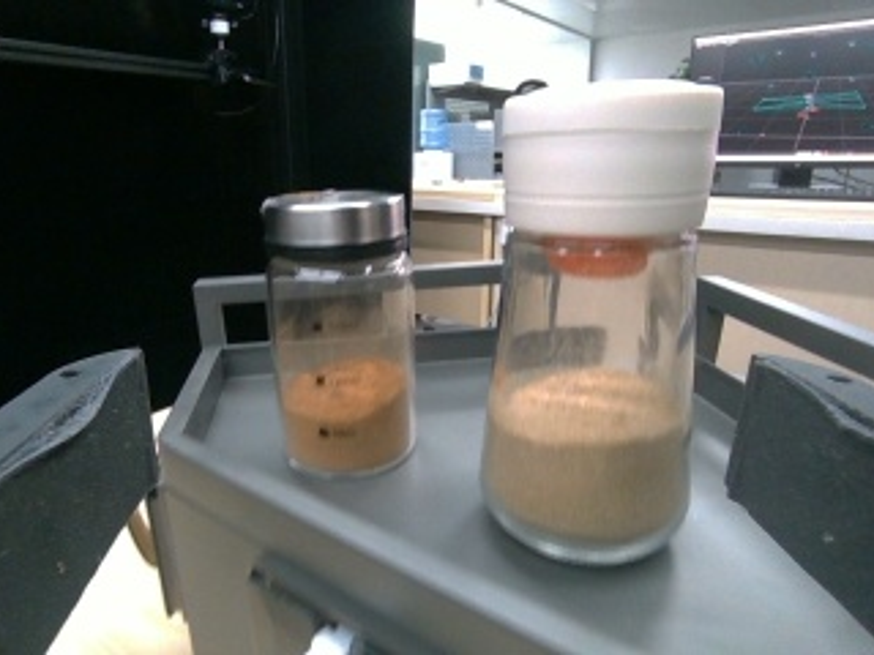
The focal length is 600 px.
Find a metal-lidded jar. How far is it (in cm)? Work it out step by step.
Location: (337, 334)
Edges: (272, 336), (414, 329)
Size in the image = sqrt((414 - 272)^2 + (336 - 329)^2) = 142 px
True size ≈ 5.2 cm
Depth = focal length * true size / size in the image = 600 * 5.2 / 142 = 22.0 cm
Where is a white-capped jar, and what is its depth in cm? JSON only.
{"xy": [591, 328], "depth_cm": 15.3}
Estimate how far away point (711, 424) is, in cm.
24.6
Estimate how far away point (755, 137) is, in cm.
172.7
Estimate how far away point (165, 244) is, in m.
1.491
